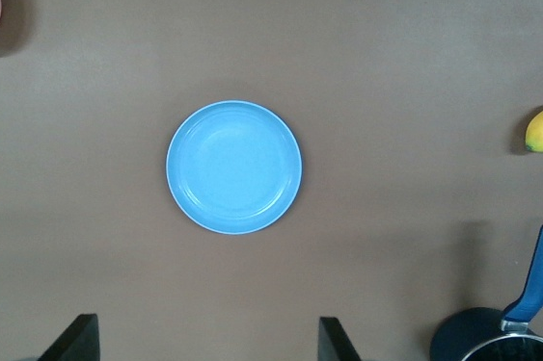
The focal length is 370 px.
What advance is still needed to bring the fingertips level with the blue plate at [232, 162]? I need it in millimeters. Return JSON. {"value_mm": 414}
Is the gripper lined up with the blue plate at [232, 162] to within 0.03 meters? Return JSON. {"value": false}
